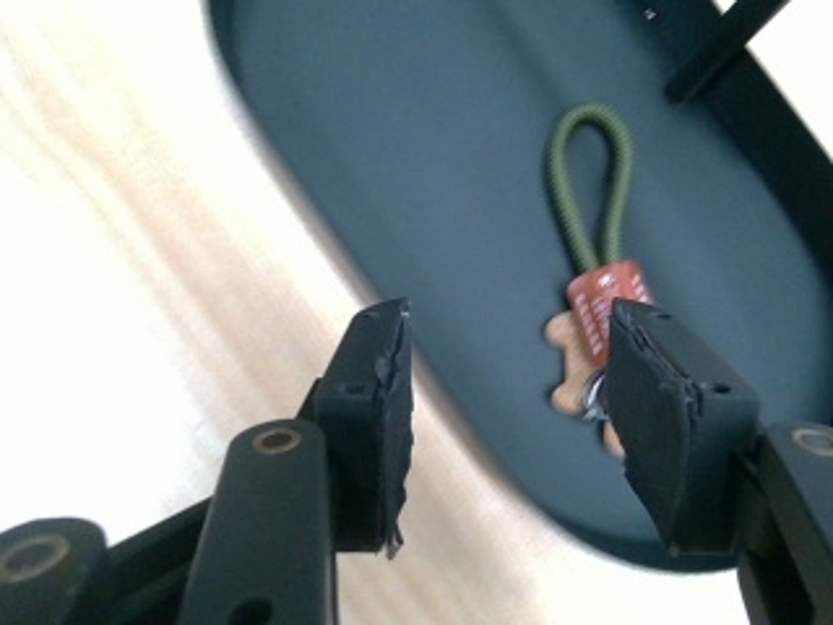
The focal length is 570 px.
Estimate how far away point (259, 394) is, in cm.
20.4
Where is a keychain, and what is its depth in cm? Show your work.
Pixel: (610, 277)
Edges: (595, 420), (600, 105)
Size in pixels = sqrt((600 - 595)^2 + (420 - 105)^2) = 315 px
True size ≈ 12.0 cm
Distance = focal length * true size / size in pixels = 570 * 12.0 / 315 = 21.7 cm
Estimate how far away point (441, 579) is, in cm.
20.3
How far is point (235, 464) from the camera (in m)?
0.064
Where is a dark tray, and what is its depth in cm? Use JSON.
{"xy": [407, 95], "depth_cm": 21.6}
